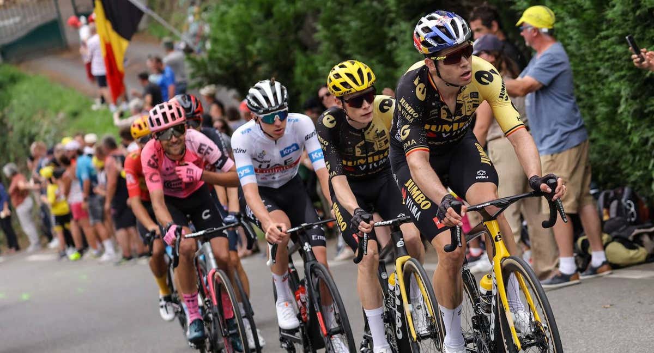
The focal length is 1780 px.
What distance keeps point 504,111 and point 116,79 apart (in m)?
28.4

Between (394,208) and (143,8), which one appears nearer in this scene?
(394,208)

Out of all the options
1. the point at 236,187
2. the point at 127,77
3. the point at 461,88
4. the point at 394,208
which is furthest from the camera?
the point at 127,77

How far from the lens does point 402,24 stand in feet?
78.5

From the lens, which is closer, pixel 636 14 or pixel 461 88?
pixel 461 88

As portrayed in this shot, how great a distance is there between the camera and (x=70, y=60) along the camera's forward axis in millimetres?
75500

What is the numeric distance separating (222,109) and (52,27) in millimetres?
48889

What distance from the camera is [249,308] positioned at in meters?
12.9

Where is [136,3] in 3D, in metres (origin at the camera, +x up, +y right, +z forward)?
(3.46, -3.81, 35.62)

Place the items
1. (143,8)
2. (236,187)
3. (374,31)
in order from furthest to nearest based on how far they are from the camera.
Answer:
(143,8) → (374,31) → (236,187)

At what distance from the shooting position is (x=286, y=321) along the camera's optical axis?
13.1 metres

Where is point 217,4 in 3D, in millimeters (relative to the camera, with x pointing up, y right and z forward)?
(3456, -2200, 35687)

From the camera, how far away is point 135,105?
113 ft

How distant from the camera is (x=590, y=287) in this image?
1522 cm

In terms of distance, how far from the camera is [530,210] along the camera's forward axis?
16.5m

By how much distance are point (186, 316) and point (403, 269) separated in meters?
4.76

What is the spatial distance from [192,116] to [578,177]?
3793 millimetres

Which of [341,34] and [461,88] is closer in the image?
[461,88]

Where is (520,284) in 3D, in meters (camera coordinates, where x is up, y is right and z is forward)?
(-0.56, 1.00, 9.21)

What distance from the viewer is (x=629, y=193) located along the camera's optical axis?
17.0 metres

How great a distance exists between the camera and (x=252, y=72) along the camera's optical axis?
32531 mm

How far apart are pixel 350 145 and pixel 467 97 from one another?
6.31ft

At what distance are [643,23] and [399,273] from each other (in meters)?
5.00
